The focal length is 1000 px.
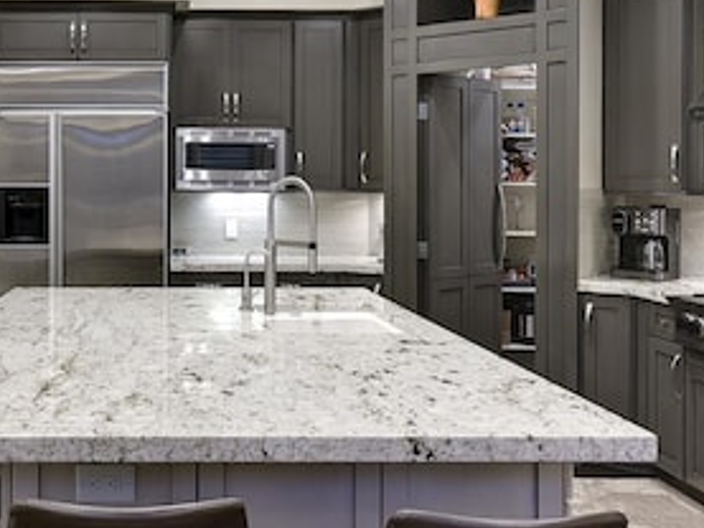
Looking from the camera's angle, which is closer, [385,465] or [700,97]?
[385,465]

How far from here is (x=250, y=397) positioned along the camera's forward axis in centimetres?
206

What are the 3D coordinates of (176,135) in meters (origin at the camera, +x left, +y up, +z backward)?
(1.07, 0.78, -5.96)

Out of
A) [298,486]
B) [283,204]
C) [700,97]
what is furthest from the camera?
[283,204]

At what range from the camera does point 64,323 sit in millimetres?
3079

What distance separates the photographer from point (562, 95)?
5112 millimetres

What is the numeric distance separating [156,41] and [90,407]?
13.3 feet

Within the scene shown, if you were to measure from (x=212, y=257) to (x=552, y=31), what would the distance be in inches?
95.9

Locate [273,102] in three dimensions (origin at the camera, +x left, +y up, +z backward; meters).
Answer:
(0.49, 1.00, -6.14)

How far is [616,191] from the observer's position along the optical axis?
5.34 meters

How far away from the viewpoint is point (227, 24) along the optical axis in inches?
239

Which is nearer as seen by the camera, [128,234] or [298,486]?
[298,486]

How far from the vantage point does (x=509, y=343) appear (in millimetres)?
6021

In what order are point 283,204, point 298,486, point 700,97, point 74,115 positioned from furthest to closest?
1. point 283,204
2. point 74,115
3. point 700,97
4. point 298,486

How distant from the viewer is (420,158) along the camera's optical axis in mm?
5602

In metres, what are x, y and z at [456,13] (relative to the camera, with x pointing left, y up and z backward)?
(-0.58, 1.42, -5.75)

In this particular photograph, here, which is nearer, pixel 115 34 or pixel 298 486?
pixel 298 486

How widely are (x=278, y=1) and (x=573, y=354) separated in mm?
2684

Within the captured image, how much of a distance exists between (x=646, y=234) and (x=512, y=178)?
1.15 m

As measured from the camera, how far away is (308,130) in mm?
6170

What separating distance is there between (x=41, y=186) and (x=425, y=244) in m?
2.17

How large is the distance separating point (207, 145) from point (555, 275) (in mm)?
2179

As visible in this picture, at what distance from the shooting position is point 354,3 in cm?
609
